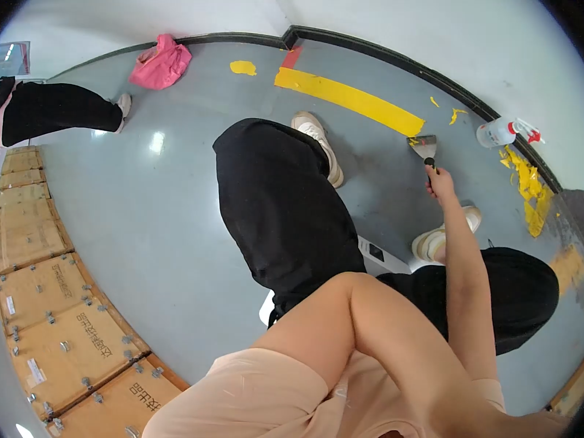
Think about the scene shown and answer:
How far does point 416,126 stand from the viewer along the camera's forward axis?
564mm

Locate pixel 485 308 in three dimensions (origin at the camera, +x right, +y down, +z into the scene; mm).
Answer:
(286, 123, 215)

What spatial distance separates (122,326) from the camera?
1347mm

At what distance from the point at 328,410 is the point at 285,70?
0.859 metres

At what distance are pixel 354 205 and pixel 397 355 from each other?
0.555 meters

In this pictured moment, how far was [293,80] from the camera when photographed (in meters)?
0.663

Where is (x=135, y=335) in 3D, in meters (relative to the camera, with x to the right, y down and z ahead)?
(-1.327, 0.971, 1.362)

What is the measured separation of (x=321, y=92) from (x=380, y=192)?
371 mm

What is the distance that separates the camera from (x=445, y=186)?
425 millimetres

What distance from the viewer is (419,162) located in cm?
58.3

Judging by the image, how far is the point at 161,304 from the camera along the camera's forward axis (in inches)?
46.43

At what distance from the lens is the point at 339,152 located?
652 millimetres

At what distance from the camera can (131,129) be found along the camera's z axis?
1019 mm

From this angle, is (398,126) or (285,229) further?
(398,126)

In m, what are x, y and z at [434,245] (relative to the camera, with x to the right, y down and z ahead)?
(0.401, 0.069, 0.536)

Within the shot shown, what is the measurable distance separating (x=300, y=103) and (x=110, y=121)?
117.4 centimetres

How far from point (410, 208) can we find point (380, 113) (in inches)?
11.96

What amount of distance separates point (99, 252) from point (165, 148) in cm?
132.1

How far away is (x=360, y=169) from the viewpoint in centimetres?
64.1
